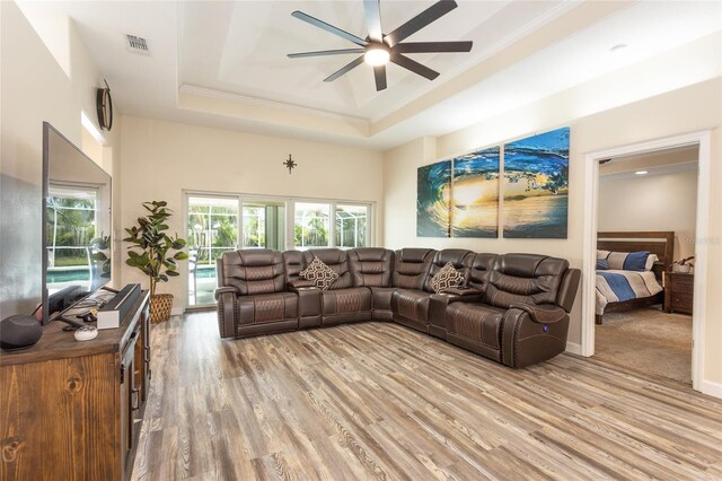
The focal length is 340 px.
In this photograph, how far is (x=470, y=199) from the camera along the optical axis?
16.3ft

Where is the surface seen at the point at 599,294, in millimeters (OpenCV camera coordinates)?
(3308, 743, 4715)

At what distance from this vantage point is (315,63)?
416cm

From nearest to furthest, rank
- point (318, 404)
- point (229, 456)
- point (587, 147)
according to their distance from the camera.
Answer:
point (229, 456) < point (318, 404) < point (587, 147)

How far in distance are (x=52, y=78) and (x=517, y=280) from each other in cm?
430

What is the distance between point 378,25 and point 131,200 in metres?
4.36

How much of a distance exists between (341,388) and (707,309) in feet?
9.90

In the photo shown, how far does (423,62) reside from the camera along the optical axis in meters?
3.95

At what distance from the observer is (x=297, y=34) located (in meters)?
3.54

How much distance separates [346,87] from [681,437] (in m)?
4.83

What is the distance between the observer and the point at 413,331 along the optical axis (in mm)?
4387

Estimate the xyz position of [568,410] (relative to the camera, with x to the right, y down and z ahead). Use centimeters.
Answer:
(148, 121, 243)

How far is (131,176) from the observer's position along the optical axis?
196 inches

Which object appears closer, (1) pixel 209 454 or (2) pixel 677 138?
(1) pixel 209 454

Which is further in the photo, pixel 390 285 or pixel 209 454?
pixel 390 285

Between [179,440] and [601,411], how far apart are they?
2.83 meters

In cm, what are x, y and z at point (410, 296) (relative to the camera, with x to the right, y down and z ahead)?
(65, 74, 450)

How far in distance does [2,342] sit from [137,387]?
982mm

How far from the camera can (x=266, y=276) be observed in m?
4.69

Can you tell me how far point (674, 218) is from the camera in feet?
19.3

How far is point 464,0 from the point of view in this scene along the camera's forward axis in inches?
117

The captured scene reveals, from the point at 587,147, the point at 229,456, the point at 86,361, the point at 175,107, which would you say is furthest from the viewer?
the point at 175,107

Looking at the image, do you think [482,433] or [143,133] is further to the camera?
[143,133]
